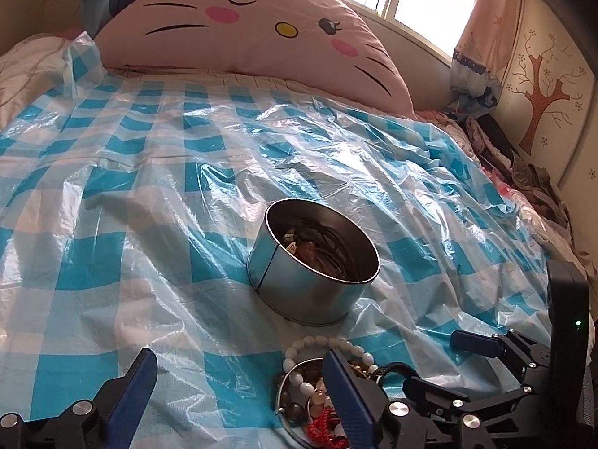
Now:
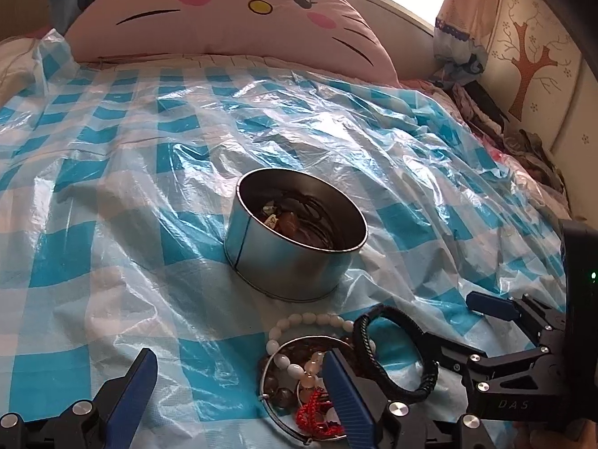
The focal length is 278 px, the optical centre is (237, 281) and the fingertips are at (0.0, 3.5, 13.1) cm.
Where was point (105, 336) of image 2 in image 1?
[135, 344]
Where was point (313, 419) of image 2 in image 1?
[324, 433]
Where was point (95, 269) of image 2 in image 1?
[125, 279]
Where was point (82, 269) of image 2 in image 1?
[111, 278]
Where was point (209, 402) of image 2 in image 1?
[231, 411]
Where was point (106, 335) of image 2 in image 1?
[136, 343]
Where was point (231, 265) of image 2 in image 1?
[253, 287]
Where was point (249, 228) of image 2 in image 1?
[274, 253]
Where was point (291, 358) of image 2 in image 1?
[304, 376]
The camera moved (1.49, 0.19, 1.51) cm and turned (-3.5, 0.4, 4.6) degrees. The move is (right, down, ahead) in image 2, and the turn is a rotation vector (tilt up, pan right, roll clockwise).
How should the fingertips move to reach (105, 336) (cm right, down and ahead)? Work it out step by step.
In image 1: (135, 344)
Lens distortion: too large to triangulate
Estimated depth ≈ 13.8 cm
Right of the camera ≈ -7.3 cm
Down from the camera ≈ 3.0 cm
From the fingertips = (right, down, depth) - fingertips = (-7.3, 3.0, 13.8) - (0.0, 3.5, 13.1) = (-7.3, -0.5, 0.7) cm
If I closed now, would that point be between the fingertips? no
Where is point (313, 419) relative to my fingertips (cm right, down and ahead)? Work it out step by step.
In image 1: (324, 433)
Lens distortion: too large to triangulate
Estimated depth ≈ 11.8 cm
Right of the camera ≈ 3.6 cm
Down from the camera ≈ 6.7 cm
From the fingertips = (right, down, depth) - fingertips = (3.6, 6.7, 11.8) - (0.0, 3.5, 13.1) = (3.6, 3.2, -1.3) cm
If I closed now, would that point be between the fingertips? no
